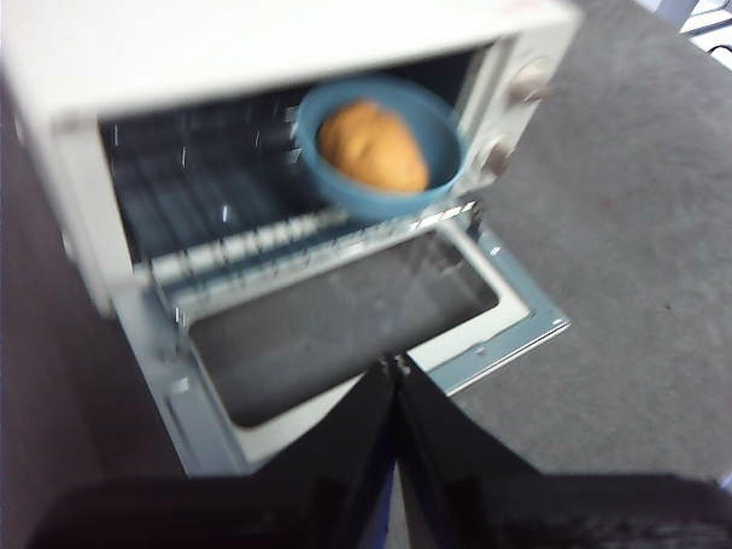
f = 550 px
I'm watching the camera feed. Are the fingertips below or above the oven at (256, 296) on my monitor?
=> The fingertips appear below the oven at (256, 296) in the shot.
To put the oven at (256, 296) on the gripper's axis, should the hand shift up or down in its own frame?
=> Move the gripper down.
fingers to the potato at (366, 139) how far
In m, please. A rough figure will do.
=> 0.28 m, roughly.
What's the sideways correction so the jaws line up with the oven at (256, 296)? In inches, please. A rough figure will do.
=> Probably 4 in left.
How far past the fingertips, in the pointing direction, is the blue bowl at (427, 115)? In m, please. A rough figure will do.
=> Roughly 0.33 m ahead of the tips.
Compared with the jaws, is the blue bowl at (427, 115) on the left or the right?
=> Should be right.
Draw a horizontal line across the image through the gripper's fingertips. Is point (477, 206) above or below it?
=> Point (477, 206) appears above the gripper's fingertips in the image.
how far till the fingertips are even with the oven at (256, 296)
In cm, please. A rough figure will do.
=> 29 cm along the approach axis.
